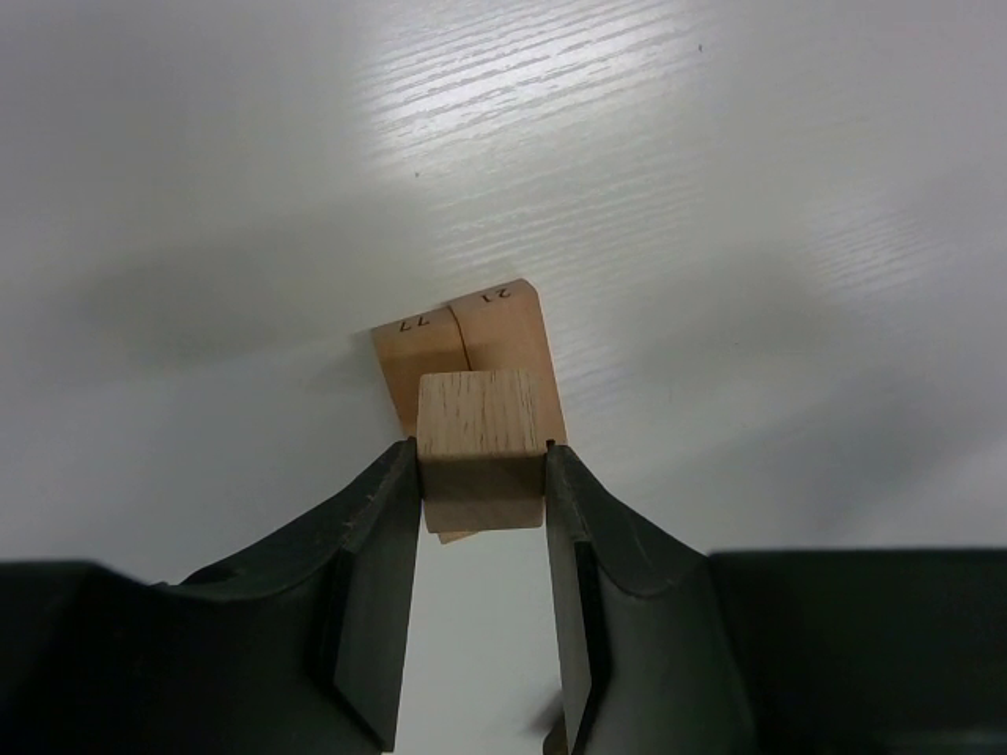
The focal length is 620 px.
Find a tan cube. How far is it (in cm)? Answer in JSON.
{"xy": [480, 449], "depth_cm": 13.4}
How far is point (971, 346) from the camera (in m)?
0.25
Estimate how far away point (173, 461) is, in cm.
18.1
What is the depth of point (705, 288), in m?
0.21
